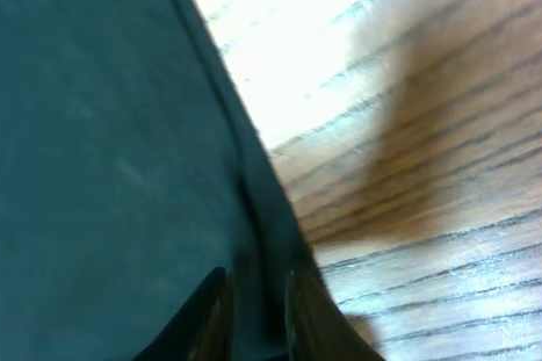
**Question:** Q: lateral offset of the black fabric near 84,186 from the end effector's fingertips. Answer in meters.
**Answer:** Left: 0.057 meters.

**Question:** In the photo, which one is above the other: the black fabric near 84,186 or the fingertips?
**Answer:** The black fabric near 84,186.

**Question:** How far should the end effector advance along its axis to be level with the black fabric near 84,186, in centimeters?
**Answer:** 3.5 centimeters.

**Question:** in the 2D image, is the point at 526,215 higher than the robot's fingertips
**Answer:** Yes.

